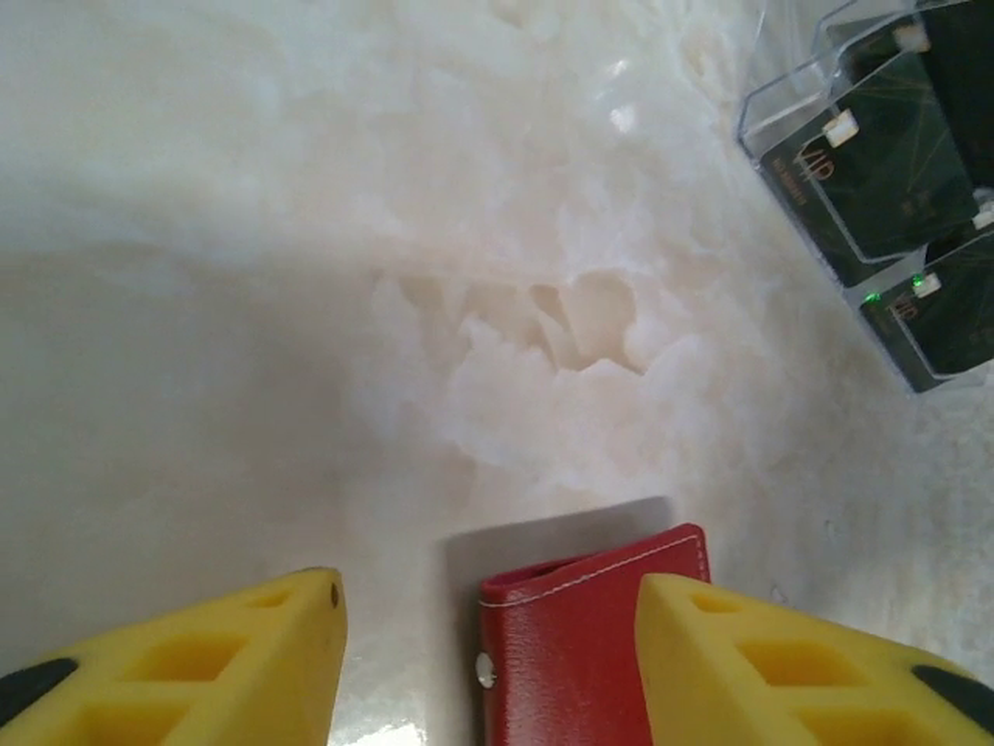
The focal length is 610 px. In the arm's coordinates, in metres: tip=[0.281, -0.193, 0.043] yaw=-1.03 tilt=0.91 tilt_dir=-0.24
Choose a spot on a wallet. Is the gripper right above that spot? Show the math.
Wallet: pixel (556, 667)
Going straight down, the gripper lands at: (388, 575)
Gap right in the picture ≈ 0.033 m
Gap up in the picture ≈ -0.020 m
Picture right, in the arm's axes = (cos(yaw), sin(yaw)) = (cos(-1.03), sin(-1.03)) = (0.515, -0.857)
Picture up, in the arm's axes = (-sin(yaw), cos(yaw)) = (0.857, 0.515)
Move = gap right × picture right + gap up × picture up = 0.033 × (0.515, -0.857) + (-0.020) × (0.857, 0.515) = (0.000, -0.039) m
New position = tip + move = (0.281, -0.193) + (0.000, -0.039) = (0.281, -0.232) m
Distance to move = √(0.000² + (-0.039)²) = 0.039 m
Lined up (within 0.02 m)? 0.039 ≥ 0.02, so no
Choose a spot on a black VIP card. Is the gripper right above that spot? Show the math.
Black VIP card: pixel (878, 195)
Going straight down, the gripper lands at: (388, 575)
Gap right in the picture ≈ 0.190 m
Gap up in the picture ≈ 0.123 m
Picture right, in the arm's axes = (cos(yaw), sin(yaw)) = (cos(-1.03), sin(-1.03)) = (0.515, -0.857)
Picture up, in the arm's axes = (-sin(yaw), cos(yaw)) = (0.857, 0.515)
Move = gap right × picture right + gap up × picture up = 0.190 × (0.515, -0.857) + 0.123 × (0.857, 0.515) = (0.203, -0.099) m
New position = tip + move = (0.281, -0.193) + (0.203, -0.099) = (0.484, -0.292) m
Distance to move = √(0.203² + (-0.099)²) = 0.226 m
Lined up (within 0.02 m)? 0.226 ≥ 0.02, so no
